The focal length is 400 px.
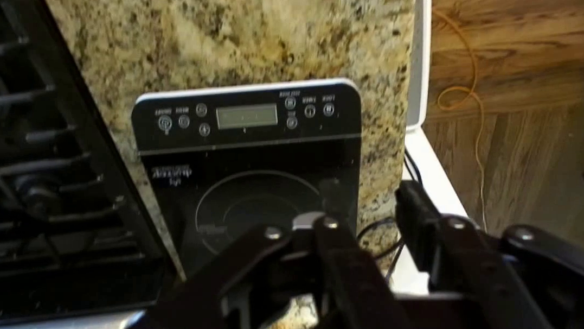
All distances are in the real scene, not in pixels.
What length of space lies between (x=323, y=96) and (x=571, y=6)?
140.9 cm

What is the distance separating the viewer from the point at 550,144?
1794 mm

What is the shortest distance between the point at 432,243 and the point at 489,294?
47 mm

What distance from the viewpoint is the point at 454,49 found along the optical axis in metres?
1.489

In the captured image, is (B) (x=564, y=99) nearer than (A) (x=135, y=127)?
No

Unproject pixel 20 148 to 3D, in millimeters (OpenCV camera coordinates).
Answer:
(-372, -22, 555)

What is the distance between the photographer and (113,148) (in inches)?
22.77

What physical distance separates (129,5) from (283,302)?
454 millimetres

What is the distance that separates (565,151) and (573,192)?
0.314m

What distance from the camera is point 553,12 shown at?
4.668 feet

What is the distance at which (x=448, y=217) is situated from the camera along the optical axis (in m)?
0.132

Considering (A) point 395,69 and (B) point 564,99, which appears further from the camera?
(B) point 564,99

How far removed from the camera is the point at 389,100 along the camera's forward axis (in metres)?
0.559

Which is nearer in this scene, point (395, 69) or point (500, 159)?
point (395, 69)

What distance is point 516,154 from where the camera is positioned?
1.826 meters

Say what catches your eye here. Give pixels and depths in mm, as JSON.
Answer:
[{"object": "countertop", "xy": [255, 33], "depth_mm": 494}, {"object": "floor", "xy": [525, 152], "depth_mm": 1819}, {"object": "induction cooktop", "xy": [255, 170], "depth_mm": 544}]

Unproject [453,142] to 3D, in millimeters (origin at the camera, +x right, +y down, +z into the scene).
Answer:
(720, -98, 1761)

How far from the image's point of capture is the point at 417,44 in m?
0.994
